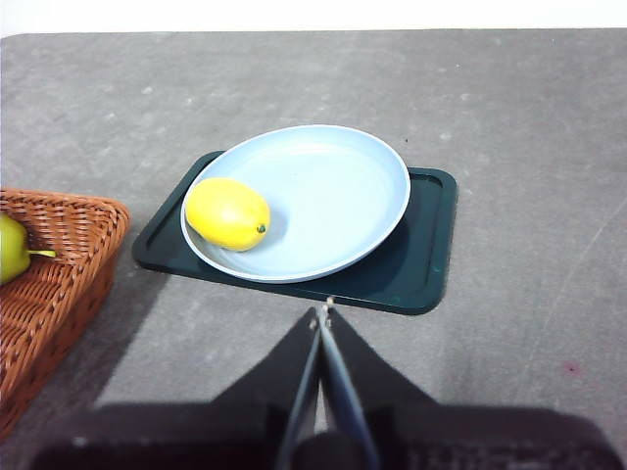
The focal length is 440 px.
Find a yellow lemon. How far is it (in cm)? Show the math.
Pixel: (227, 214)
Endpoints: (189, 194), (265, 232)
Apparent size = √((265 - 189)² + (232 - 194)²) = 85 px
Real size ≈ 7.0 cm
Depth = focal length × real size / apparent size = 440 × 7.0 / 85 = 36.2 cm
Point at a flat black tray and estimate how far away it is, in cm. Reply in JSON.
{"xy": [411, 265], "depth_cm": 34.6}
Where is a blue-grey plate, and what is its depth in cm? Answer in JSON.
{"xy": [333, 196], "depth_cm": 40.4}
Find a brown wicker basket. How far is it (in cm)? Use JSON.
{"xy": [59, 265], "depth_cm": 38.5}
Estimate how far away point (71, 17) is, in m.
0.811
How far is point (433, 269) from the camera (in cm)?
33.8
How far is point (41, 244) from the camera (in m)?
0.381
